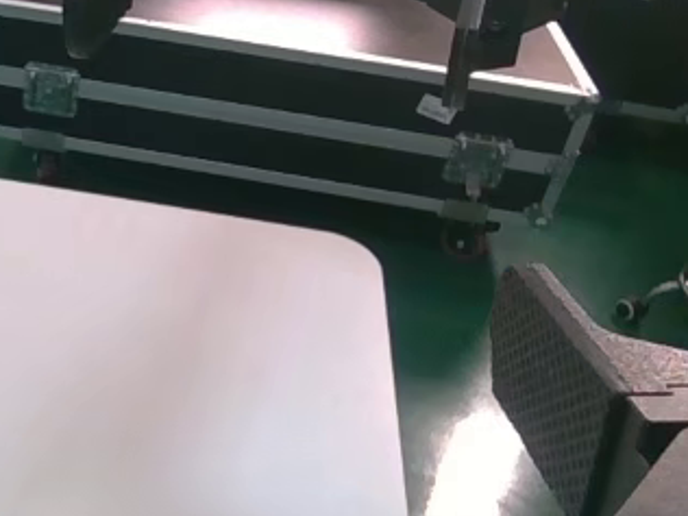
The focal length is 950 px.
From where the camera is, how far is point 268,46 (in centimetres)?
188.9

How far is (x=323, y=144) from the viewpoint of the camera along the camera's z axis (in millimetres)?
2030

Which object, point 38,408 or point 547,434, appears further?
point 38,408

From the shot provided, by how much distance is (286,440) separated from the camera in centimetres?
64.9

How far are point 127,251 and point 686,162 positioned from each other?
2.44 metres

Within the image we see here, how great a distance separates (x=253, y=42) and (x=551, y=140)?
62.4 cm

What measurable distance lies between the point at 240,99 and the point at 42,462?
1.45 meters

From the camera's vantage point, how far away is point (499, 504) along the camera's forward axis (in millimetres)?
1729

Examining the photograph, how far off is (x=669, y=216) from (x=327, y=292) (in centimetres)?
202.5

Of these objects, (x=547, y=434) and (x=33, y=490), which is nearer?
(x=547, y=434)

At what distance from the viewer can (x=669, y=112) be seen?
9.521 feet

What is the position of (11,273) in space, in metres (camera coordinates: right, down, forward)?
(-0.265, 0.013, 0.727)

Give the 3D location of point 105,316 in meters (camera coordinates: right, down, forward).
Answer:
(-0.183, 0.046, 0.711)

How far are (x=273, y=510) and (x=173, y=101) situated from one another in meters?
1.48

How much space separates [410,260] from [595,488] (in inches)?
83.45

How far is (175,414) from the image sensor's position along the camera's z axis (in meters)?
0.64

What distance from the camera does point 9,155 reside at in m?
2.24

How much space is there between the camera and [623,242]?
98.79 inches

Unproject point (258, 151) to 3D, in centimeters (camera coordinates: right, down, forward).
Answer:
(-18.9, -22.8, 203.8)

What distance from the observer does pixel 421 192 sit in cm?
209.6

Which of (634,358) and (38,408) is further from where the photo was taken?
(38,408)
